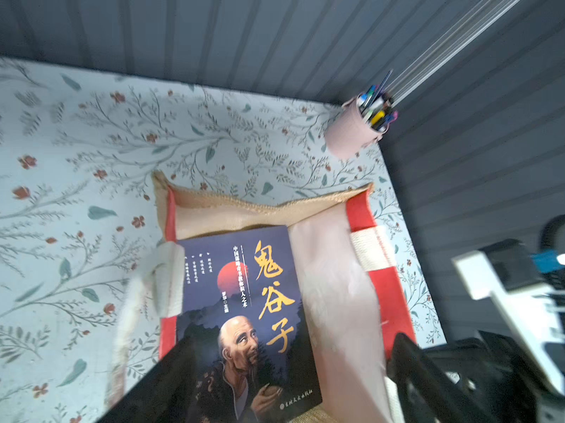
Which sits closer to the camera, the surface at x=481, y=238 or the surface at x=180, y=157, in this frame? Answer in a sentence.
Measured from the camera, the closer of the surface at x=481, y=238 and the surface at x=180, y=157 is the surface at x=180, y=157.

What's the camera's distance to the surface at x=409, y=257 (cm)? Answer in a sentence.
The depth of the surface at x=409, y=257 is 59.4 centimeters.

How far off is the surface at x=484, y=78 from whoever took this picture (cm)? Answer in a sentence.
Along the camera's viewing axis, the surface at x=484, y=78 is 46.7 centimeters out.

